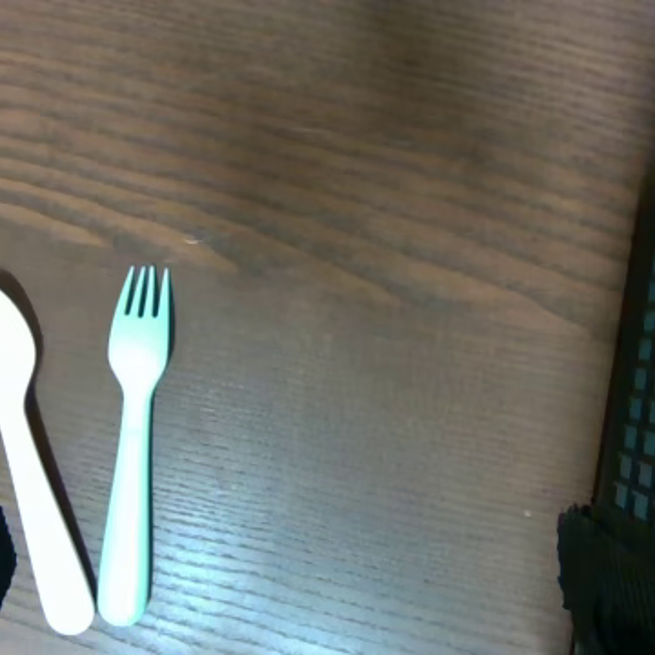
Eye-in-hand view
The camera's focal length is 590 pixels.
> To get to the white fork at pixel (141, 326), does the white handle at pixel (124, 563) need to travel up or down in the frame?
up
> Is the white handle at pixel (124, 563) to the left of the tool center point of the end effector?
Yes.
> do the fingertips undershoot the white fork at pixel (141, 326) when the gripper goes 0.08 m forward?
Yes.
> To line up with the white fork at pixel (141, 326), should the gripper sidestep left or right?
left
